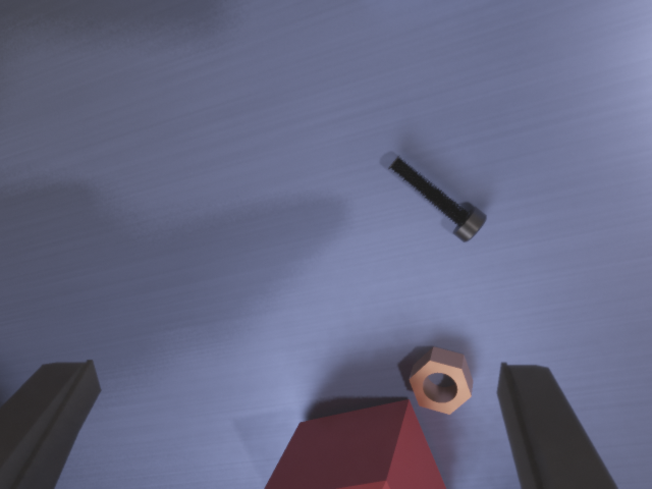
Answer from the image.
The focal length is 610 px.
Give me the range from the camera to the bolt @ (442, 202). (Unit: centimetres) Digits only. 15.9
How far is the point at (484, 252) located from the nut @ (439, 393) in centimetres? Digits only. 4.6
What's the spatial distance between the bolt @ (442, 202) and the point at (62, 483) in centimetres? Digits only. 19.3
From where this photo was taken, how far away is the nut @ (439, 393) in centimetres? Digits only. 18.2
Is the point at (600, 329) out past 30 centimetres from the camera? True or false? false
